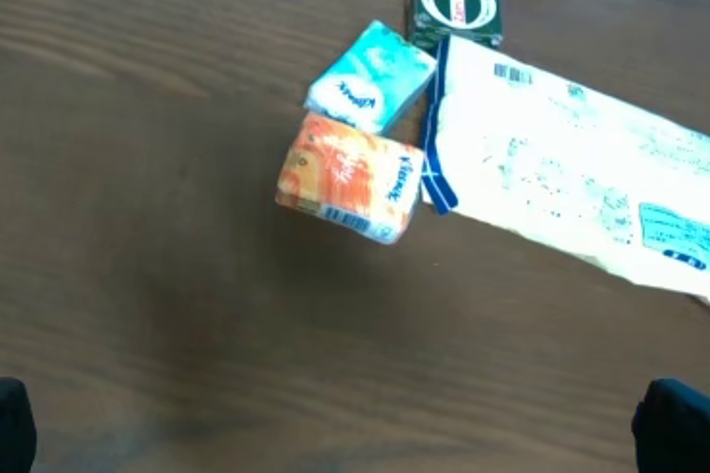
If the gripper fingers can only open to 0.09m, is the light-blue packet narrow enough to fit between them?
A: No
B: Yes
B
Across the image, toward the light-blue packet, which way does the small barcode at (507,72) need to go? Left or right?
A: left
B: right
A
